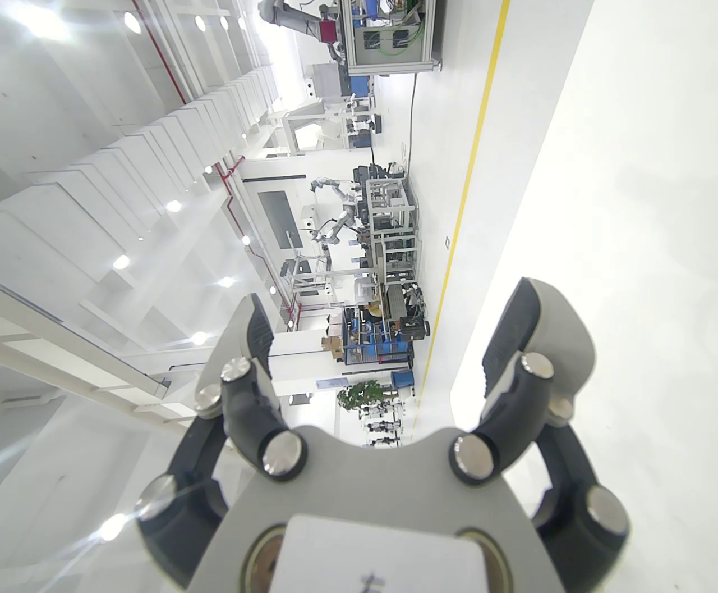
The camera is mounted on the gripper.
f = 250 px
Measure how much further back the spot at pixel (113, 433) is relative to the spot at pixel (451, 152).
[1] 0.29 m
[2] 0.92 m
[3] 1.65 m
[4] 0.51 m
[3]
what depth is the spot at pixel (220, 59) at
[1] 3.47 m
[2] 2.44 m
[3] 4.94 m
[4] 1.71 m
[3]
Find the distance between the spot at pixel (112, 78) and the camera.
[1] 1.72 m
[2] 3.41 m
[2]
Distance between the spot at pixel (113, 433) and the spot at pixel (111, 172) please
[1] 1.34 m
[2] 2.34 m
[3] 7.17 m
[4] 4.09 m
[4]
